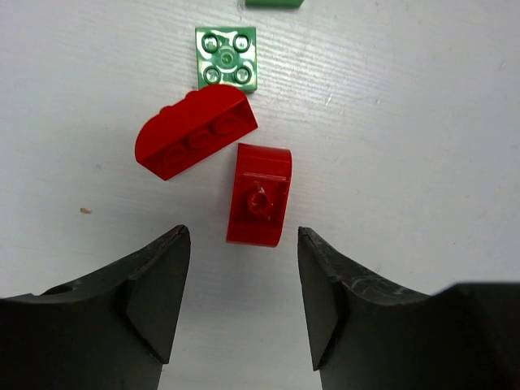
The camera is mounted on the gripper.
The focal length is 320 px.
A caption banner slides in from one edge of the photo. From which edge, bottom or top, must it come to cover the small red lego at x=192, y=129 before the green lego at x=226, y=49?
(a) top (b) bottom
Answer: b
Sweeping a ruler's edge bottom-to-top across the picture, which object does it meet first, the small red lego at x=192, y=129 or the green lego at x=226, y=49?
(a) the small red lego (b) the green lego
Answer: a
